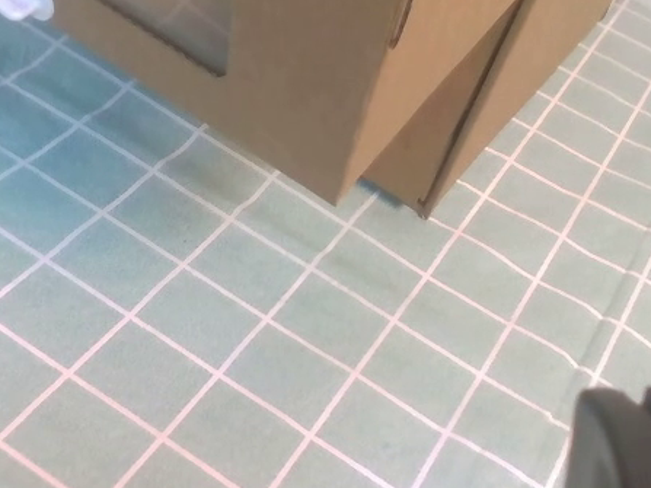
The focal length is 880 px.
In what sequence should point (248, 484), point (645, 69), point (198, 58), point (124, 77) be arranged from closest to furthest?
point (198, 58)
point (248, 484)
point (124, 77)
point (645, 69)

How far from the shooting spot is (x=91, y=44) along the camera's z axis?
294 millimetres

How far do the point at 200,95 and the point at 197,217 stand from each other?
0.158 m

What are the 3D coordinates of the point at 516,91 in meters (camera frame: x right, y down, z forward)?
(0.103, -0.083, 0.485)

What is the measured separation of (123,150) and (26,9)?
0.163 meters

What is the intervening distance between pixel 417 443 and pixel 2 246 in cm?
20.3

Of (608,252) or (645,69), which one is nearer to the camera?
(608,252)

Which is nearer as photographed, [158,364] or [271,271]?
[158,364]

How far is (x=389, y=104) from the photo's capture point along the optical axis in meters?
0.261

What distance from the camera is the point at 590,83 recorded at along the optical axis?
599 millimetres

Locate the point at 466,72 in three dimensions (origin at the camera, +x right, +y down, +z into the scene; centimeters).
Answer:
(6.4, -7.8, 40.5)

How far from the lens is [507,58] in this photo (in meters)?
0.398

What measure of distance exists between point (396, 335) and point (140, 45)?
7.58 inches

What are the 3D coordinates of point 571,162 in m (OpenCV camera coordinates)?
(0.147, -0.049, 0.536)

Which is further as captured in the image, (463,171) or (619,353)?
(463,171)

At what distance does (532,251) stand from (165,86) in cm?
25.4

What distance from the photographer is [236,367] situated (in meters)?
0.378

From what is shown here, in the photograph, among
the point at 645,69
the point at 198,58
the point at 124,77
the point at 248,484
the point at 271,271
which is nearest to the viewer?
the point at 198,58

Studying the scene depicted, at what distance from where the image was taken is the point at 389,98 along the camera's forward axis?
0.843 ft

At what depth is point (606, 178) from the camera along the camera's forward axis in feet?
1.750

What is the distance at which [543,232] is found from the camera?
0.487 metres

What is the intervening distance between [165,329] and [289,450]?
7.7cm

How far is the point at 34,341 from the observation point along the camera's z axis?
36.2 centimetres
